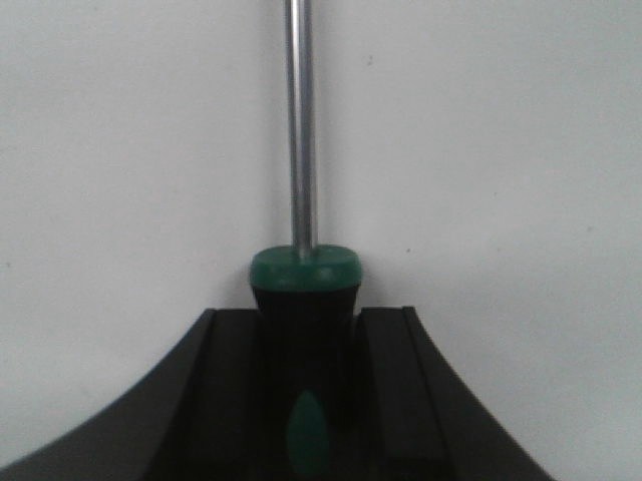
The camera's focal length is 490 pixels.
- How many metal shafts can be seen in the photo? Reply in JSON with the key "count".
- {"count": 1}
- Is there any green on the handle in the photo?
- Yes, the handle has green on it.
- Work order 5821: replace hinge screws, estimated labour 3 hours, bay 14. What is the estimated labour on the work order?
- The estimated labour is 3 hours.
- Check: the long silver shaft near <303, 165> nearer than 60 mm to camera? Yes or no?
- No.
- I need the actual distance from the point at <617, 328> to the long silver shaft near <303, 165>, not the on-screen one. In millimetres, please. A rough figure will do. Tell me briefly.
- approx 96 mm
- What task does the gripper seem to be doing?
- Gripping a screwdriver
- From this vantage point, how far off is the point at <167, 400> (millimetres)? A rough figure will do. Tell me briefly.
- Around 76 mm.
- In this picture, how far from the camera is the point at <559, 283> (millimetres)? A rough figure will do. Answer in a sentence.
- I'd say 131 mm.
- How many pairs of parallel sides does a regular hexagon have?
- A regular hexagon has three pairs of parallel sides.
